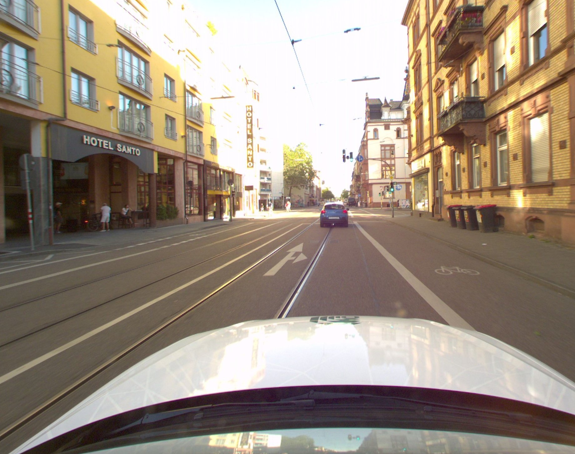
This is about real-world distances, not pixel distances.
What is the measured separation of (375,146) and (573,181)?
52.9 m

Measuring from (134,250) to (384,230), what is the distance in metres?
10.8

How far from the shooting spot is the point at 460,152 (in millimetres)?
14067

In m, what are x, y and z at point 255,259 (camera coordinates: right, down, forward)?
(-0.80, 0.83, 8.49)

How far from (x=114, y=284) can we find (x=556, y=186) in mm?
11337

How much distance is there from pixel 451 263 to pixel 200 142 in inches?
944

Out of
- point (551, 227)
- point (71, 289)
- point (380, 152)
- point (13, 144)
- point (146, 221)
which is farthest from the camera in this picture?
point (380, 152)

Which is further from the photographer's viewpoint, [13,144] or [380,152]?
[380,152]

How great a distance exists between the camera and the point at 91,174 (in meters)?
20.9

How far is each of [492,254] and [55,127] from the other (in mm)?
17054

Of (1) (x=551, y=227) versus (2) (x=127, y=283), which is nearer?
(2) (x=127, y=283)

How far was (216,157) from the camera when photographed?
29419mm

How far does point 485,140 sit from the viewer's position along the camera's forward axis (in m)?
11.4

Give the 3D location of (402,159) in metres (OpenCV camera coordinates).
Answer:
(22.74, -13.11, 55.76)

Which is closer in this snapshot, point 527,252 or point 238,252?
point 527,252

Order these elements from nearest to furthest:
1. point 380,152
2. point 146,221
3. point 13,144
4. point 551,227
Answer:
1. point 551,227
2. point 13,144
3. point 146,221
4. point 380,152

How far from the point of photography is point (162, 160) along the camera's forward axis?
23109 mm

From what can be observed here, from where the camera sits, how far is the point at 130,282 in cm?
685

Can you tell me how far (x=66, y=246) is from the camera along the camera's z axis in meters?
13.6

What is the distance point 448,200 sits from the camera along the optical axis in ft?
53.3

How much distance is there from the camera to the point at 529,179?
8.90m

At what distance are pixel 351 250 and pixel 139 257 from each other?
21.2ft

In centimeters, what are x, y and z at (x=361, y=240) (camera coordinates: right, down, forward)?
(288, 51, 1127)
